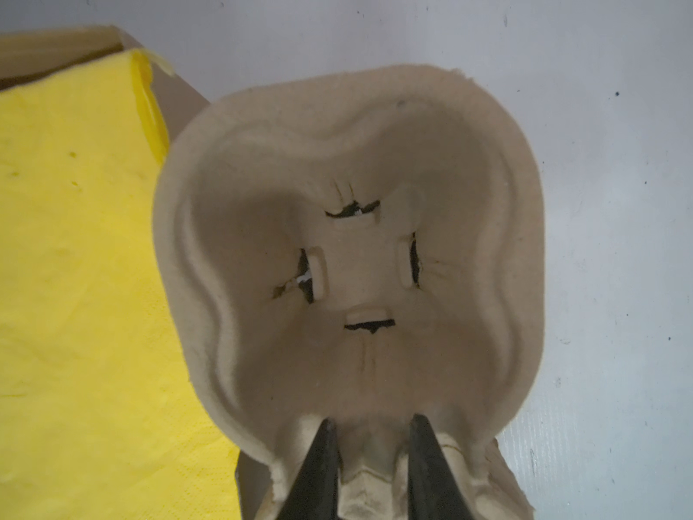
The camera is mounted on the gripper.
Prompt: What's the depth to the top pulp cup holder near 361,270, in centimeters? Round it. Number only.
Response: 14

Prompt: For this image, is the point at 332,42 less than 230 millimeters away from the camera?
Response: Yep

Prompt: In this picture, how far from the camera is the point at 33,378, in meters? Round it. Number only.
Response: 0.12

